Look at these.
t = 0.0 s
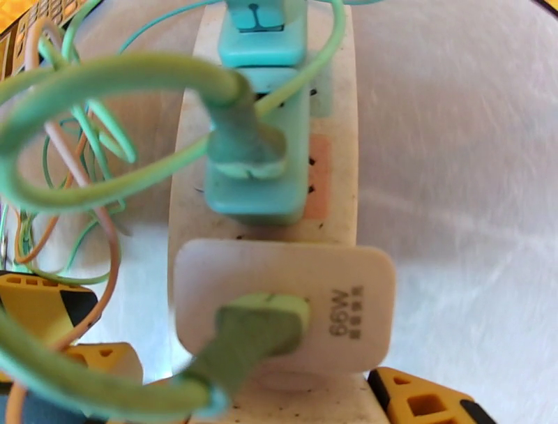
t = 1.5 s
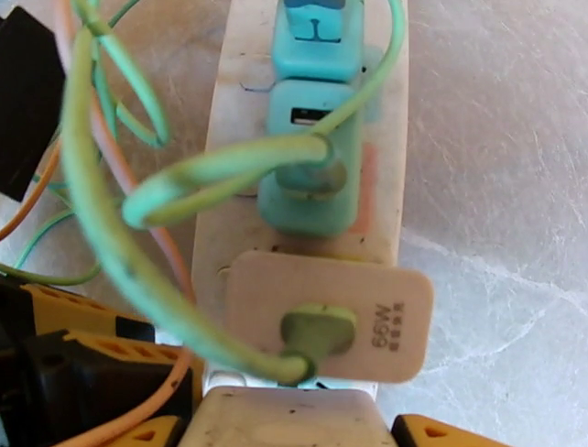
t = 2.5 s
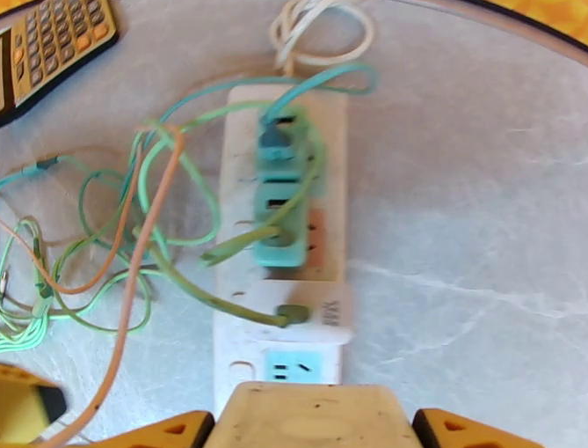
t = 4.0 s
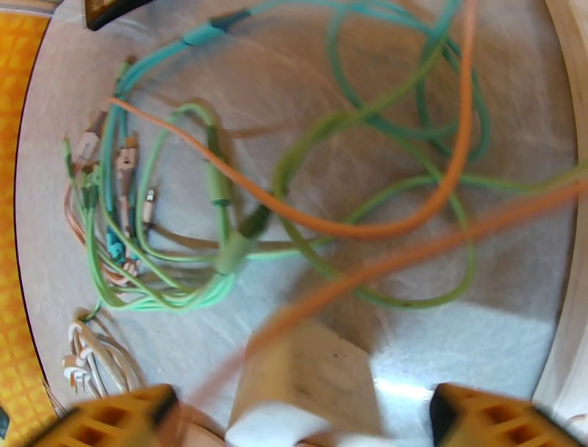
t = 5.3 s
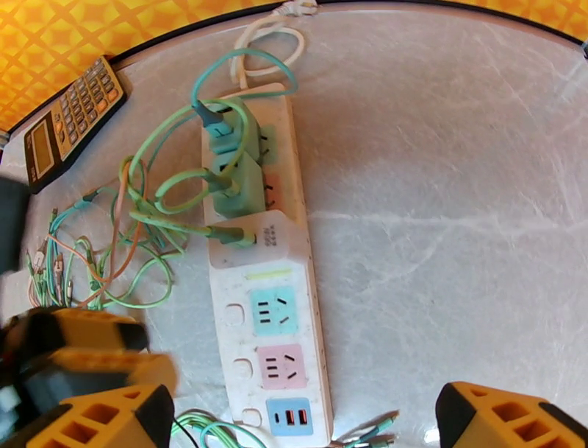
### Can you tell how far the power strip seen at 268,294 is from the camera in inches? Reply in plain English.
Relative to the camera, the power strip seen at 268,294 sits at a depth of 8.8 in.

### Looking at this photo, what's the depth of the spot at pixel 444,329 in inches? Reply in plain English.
The distance from the camera to the spot at pixel 444,329 is 9.0 in.

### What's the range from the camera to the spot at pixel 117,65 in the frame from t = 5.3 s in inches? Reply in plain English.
Relative to the camera, the spot at pixel 117,65 in the frame from t = 5.3 s sits at a depth of 13.4 in.

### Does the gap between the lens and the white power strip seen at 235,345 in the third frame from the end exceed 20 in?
no

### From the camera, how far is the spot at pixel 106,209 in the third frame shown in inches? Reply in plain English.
The distance from the camera to the spot at pixel 106,209 in the third frame shown is 10.3 in.

